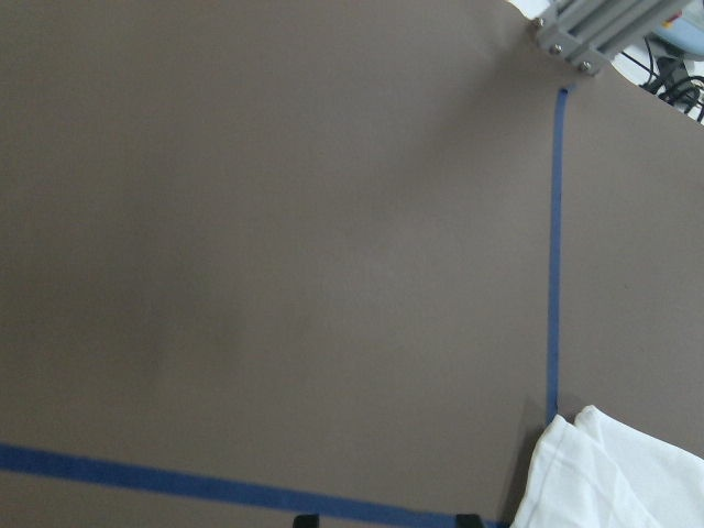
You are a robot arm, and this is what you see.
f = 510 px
Pixel x=529, y=393 sits 33.3 centimetres from the camera.
From pixel x=547, y=113 to pixel x=527, y=90 it is 2.5 centimetres.
The segment joining pixel x=612, y=364 and pixel x=303, y=97 has a length of 28.9 centimetres.
